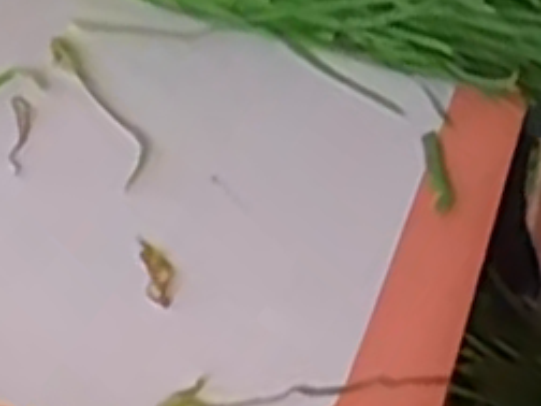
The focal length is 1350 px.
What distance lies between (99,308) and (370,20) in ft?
0.693

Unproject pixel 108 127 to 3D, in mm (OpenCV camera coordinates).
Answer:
(-74, -34, 620)

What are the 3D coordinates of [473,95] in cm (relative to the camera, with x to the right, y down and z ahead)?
(9.3, -4.9, 61.3)

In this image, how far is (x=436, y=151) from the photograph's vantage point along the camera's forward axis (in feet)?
1.967

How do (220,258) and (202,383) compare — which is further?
(220,258)

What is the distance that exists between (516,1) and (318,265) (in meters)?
0.190

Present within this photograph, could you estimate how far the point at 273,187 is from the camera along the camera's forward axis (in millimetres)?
590

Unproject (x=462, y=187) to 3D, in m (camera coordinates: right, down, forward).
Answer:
(0.082, -0.006, 0.578)

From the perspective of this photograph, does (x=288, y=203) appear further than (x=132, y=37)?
No

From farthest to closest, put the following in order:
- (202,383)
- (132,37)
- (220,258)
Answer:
(132,37), (220,258), (202,383)

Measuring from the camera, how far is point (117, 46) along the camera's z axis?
0.678 m

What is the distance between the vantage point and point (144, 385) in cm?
49.8

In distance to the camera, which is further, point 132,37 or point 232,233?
point 132,37

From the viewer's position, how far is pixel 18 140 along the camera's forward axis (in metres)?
0.614

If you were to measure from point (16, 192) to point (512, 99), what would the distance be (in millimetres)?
225

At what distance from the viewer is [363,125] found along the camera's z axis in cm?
62.0

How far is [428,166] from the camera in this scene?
594 mm

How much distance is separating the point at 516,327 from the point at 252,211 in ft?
1.587

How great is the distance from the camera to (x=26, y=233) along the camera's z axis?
56.4cm

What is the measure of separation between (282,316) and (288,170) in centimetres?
9.4

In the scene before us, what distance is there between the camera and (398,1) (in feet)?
2.116

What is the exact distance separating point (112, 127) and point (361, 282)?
15.1 centimetres

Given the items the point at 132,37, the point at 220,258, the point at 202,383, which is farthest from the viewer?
the point at 132,37
